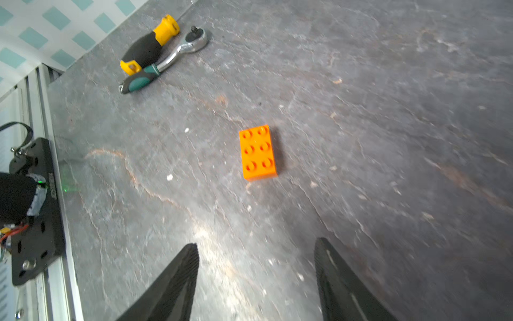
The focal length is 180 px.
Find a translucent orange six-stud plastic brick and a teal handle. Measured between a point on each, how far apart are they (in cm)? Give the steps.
Translucent orange six-stud plastic brick: at (259, 167), depth ~ 17.4 cm
Teal handle: at (139, 79), depth ~ 26.5 cm
Gap in the image plane ~ 20.8 cm
Depth gap = 26.5 - 17.4 = 9.1 cm
Total distance = sqrt(gap in the image plane**2 + depth gap**2) = sqrt(20.8**2 + 9.1**2) = 22.7 cm
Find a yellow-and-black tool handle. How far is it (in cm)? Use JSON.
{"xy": [143, 52], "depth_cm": 26.8}
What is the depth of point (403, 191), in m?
0.154
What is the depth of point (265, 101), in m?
0.217
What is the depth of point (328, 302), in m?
0.075
